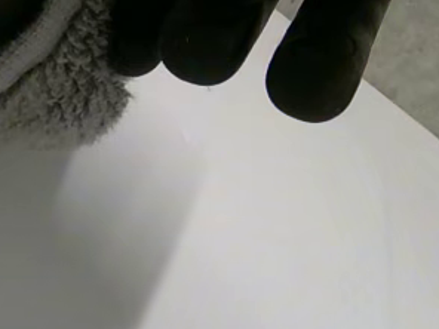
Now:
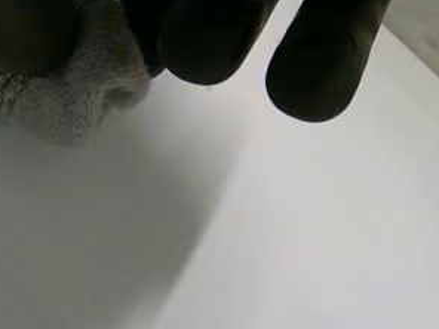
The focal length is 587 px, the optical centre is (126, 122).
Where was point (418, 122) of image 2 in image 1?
[348, 142]
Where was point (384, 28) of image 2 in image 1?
hidden
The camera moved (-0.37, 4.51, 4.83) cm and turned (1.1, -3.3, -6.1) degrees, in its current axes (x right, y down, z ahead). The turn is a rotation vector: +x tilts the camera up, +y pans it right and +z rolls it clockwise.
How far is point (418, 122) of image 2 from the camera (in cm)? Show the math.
In image 1: (348, 142)
Lens distortion: small
Without the rotation = (348, 142) rotated by (-1.1, 3.3, 6.1) degrees = (384, 180)
Shift in y = 180 - 122 = 58 px
Pixels from centre = 180 - 122 = 58 px
Depth = (focal length × move down - pixels from centre × move ahead) / shift = (587 × 4.51 - 58 × 4.83) / 58 = (2647.37 - 280.14) / 58 = 2367.23 / 58 = 40.8 cm
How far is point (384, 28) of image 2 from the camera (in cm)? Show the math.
In image 1: hidden, so can't triangulate
Estimated depth ≈ 57.0 cm
